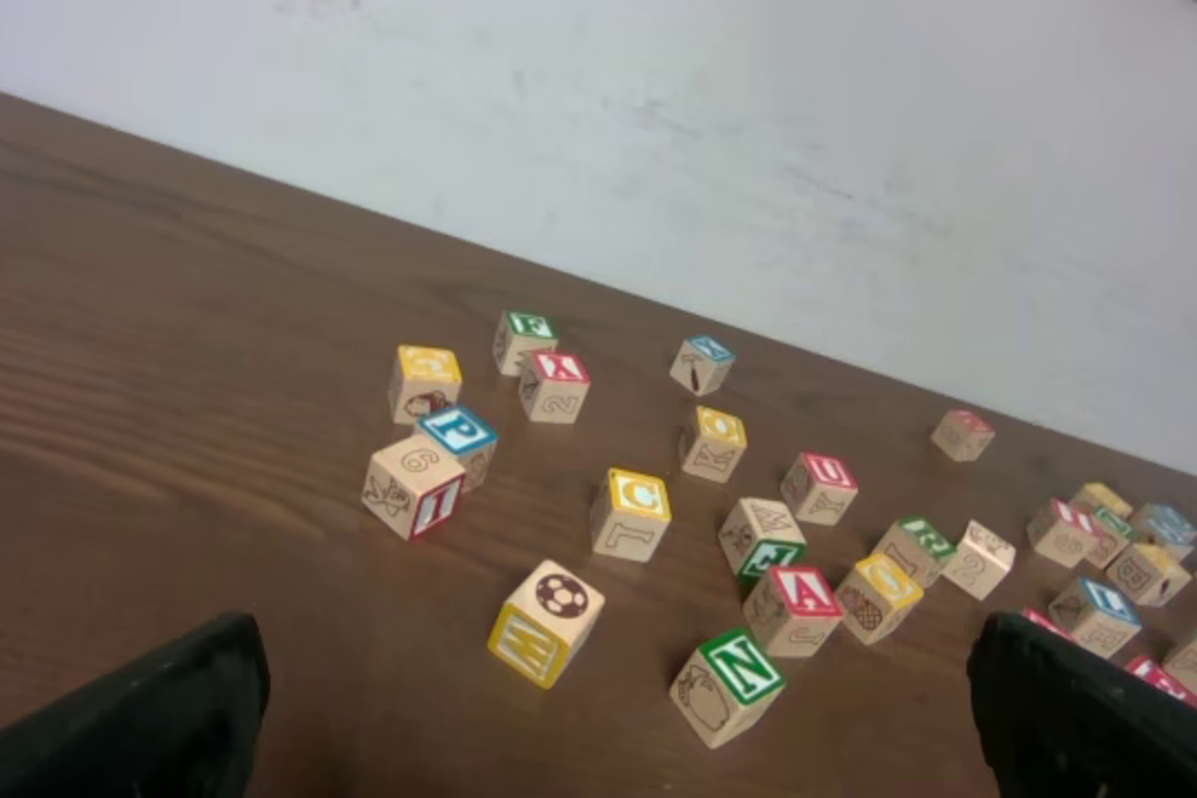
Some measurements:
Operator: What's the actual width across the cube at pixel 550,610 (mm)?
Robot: Somewhere near 33 millimetres.
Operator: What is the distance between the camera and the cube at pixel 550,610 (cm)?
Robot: About 27.1 centimetres.
